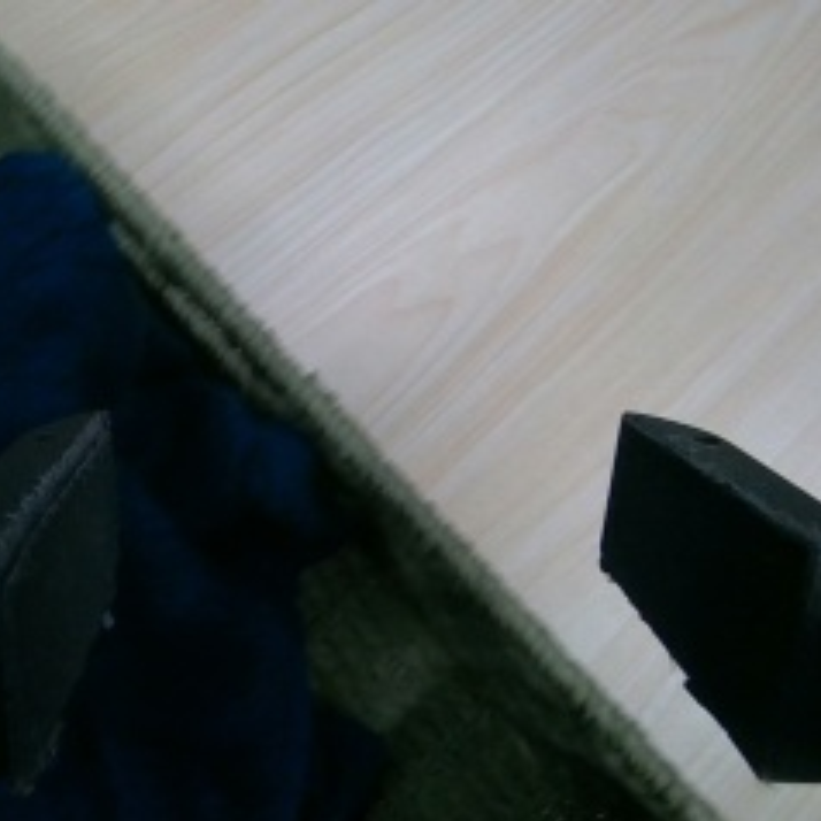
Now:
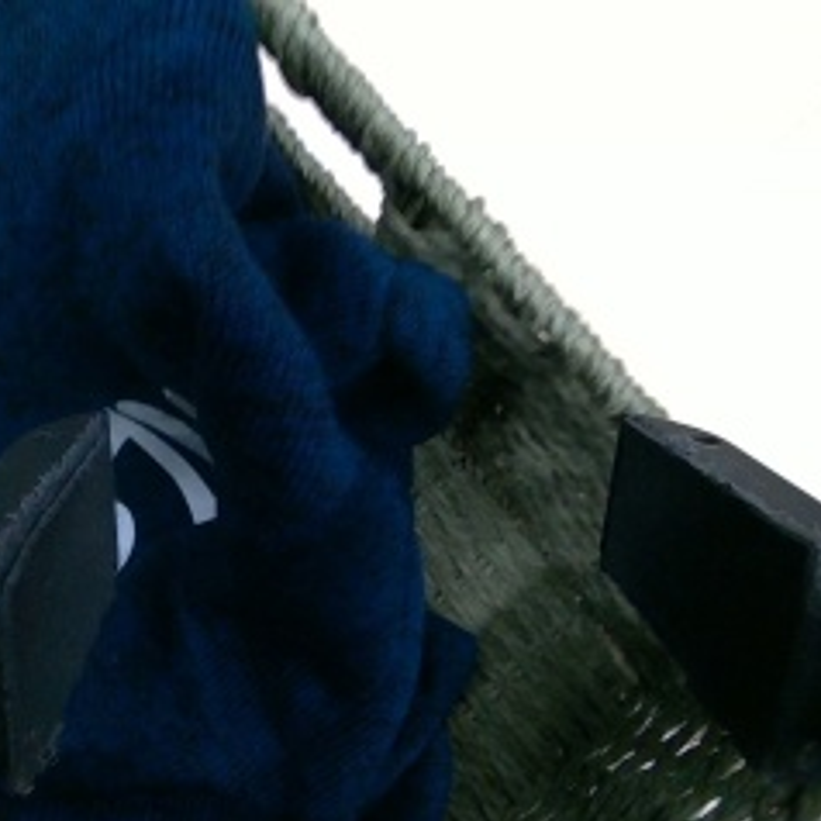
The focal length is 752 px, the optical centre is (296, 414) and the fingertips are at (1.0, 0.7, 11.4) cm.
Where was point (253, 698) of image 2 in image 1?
[159, 808]
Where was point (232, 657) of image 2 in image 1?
[139, 771]
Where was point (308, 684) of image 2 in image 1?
[209, 792]
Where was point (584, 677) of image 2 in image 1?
[494, 769]
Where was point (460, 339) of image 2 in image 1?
[311, 486]
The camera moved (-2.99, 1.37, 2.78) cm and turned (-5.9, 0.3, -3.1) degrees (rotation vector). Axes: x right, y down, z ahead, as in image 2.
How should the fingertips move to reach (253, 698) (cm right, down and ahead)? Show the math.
Same point in image 1: (159, 808)
Lens distortion: small
Corrected for the turn = (159, 808) rotated by (5.9, -0.3, 3.1) degrees = (143, 707)
Parallax in x = 143 - 253 = -110 px
Pixels from centre = 143 - 296 = -153 px
Depth = (focal length · move right - pixels from centre · move ahead) / parallax = (752 · (-2.99) - (-153) · 2.78) / (-110) = (-2248.48 - (-425.34)) / (-110) = -1823.14 / (-110) = 16.6 cm
Right of the camera = (x - centre x) · depth / focal length = (253 - 296) · 16.6 / 752 = -0.9 cm
Down from the camera = (y - centre y) · depth / focal length = (698 - 414) · 16.6 / 752 = 6.3 cm
From the fingertips = (right, down, depth) - fingertips = (-0.9, 6.3, 16.6) - (1.0, 0.7, 11.4) = (-1.9, 5.6, 5.2) cm
Between the fingers? no
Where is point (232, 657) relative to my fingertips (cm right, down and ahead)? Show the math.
Same point in image 1: (139, 771)
Lens distortion: small
Corrected for the turn = (139, 771) rotated by (5.9, -0.3, 3.1) degrees = (125, 672)
Parallax in x = 125 - 232 = -107 px
Pixels from centre = 125 - 296 = -171 px
Depth = (focal length · move right - pixels from centre · move ahead) / parallax = (752 · (-2.99) - (-171) · 2.78) / (-107) = (-2248.48 - (-475.38)) / (-107) = -1773.1 / (-107) = 16.6 cm
Right of the camera = (x - centre x) · depth / focal length = (232 - 296) · 16.6 / 752 = -1.4 cm
Down from the camera = (y - centre y) · depth / focal length = (657 - 414) · 16.6 / 752 = 5.4 cm
From the fingertips = (right, down, depth) - fingertips = (-1.4, 5.4, 16.6) - (1.0, 0.7, 11.4) = (-2.4, 4.7, 5.2) cm
Between the fingers? no
